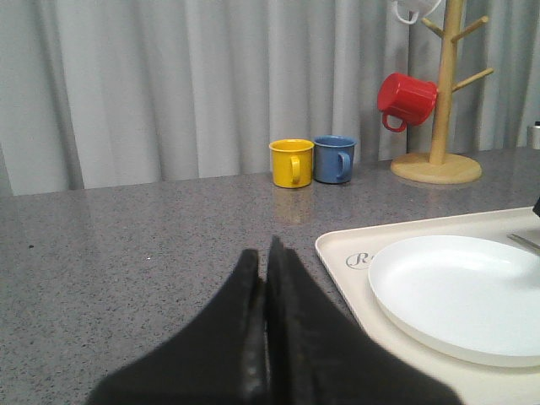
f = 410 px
**If a sheet slid horizontally across the camera's lens and covered the wooden mug tree before the yellow mug @ (291, 153), which side did it come in from, right or left? Return JSON.**
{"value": "right"}

**If I tell you to grab whichever is farther right in the image, which do you take, the wooden mug tree or the blue mug @ (334, 149)? Return JSON.**
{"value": "the wooden mug tree"}

**Horizontally speaking, is the red mug @ (407, 99) between the yellow mug @ (291, 153) and the right edge of the image? Return JSON.**
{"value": "yes"}

